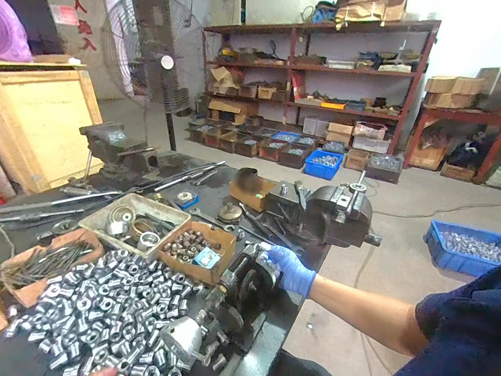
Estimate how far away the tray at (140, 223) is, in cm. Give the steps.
Endpoints: (78, 225), (190, 216)
Real span ≈ 31.4 cm
Apparent span = √((190 - 78)² + (225 - 216)²) = 112 px
Focal length ≈ 230 px
Distance from the camera = focal length · real span / apparent span = 230 · 31.4 / 112 = 64.5 cm
